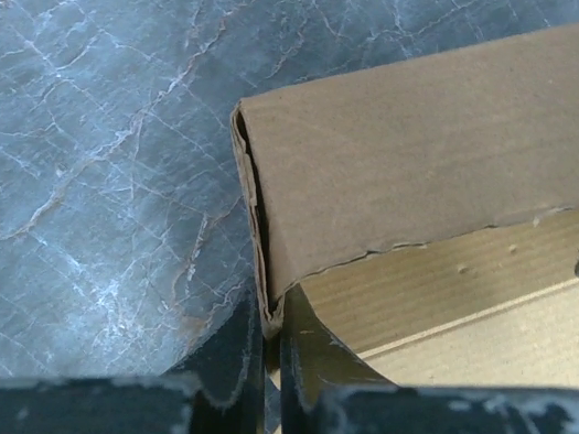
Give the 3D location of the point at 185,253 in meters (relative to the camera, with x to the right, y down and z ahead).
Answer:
(-0.040, 0.014, 0.184)

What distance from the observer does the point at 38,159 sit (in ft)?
0.57

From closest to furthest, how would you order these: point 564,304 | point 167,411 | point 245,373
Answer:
point 167,411 → point 245,373 → point 564,304

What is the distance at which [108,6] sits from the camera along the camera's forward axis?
0.18 meters

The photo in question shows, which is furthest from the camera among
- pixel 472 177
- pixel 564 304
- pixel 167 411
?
pixel 564 304

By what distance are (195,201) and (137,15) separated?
7.3 centimetres

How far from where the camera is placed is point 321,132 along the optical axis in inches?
4.19

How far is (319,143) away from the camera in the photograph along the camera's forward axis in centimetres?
10.5

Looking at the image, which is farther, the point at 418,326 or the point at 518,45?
the point at 418,326

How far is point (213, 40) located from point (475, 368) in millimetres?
168

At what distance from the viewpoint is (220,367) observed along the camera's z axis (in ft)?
0.27

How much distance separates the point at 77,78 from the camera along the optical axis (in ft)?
0.58

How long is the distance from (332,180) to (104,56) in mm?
121

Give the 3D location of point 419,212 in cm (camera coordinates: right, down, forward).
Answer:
(2.7, -0.1, 9.8)

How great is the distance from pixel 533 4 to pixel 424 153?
0.501ft

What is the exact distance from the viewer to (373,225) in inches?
3.82

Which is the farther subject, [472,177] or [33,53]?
[33,53]

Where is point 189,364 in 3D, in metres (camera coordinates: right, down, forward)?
(-0.018, 0.026, 0.083)

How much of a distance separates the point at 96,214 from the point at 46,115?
0.04 metres

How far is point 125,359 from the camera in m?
0.18

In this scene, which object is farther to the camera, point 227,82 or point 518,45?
point 227,82

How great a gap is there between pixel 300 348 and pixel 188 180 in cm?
11.0

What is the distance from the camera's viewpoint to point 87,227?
0.18 meters
